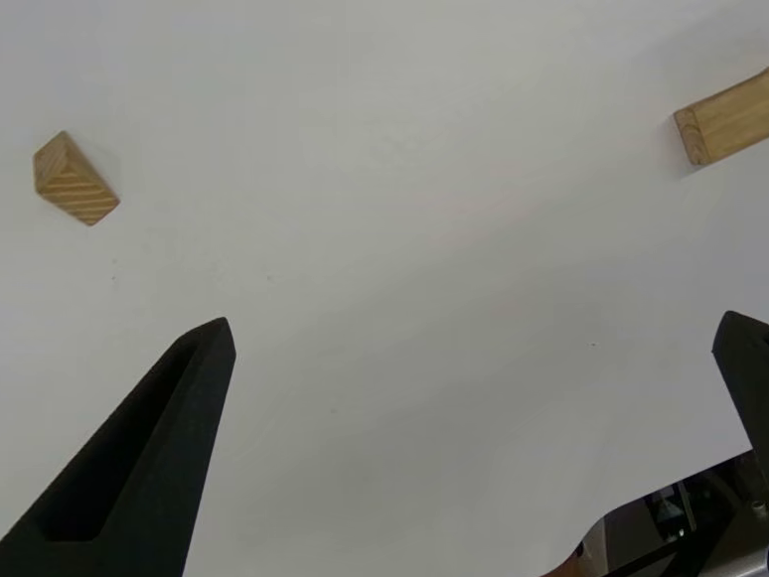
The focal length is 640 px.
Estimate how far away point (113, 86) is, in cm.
34.8
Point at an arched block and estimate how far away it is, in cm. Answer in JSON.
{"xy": [752, 107], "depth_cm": 30.7}
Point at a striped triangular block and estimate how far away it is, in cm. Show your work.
Position in the image: (76, 179)
Opposite edges: (48, 202), (94, 165)
Size in the image = sqrt((94 - 48)^2 + (202 - 165)^2) = 59 px
Actual size ≈ 3.2 cm
Depth = focal length * actual size / size in the image = 640 * 3.2 / 59 = 34.7 cm
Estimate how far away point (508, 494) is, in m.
0.408
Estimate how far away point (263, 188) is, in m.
0.361
